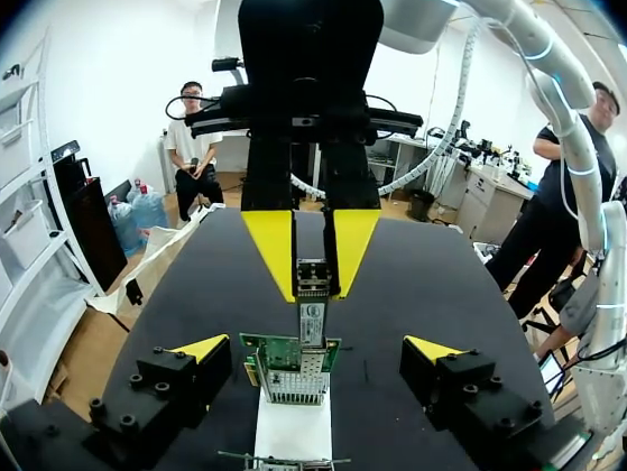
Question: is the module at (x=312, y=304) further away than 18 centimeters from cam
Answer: Nope.

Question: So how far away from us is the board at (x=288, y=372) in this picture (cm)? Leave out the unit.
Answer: 15.9

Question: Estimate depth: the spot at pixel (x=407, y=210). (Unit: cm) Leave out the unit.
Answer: 233.9

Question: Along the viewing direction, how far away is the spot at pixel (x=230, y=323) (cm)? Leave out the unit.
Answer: 30.7

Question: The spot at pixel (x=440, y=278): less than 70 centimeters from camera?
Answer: Yep.

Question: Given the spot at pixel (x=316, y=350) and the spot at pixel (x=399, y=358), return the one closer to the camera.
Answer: spot at pixel (x=316, y=350)

